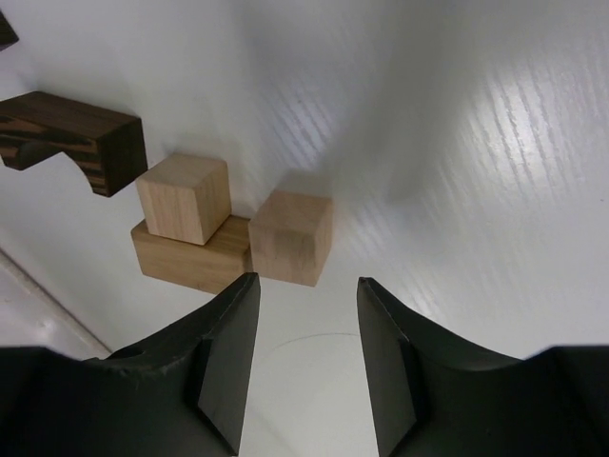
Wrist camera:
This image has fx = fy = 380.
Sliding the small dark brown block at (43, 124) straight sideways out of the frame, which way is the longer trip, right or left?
Right
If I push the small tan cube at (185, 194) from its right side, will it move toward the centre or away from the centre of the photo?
Away from the centre
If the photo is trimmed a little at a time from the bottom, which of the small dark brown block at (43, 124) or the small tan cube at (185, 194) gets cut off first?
The small tan cube
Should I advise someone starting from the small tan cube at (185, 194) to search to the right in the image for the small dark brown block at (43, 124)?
No
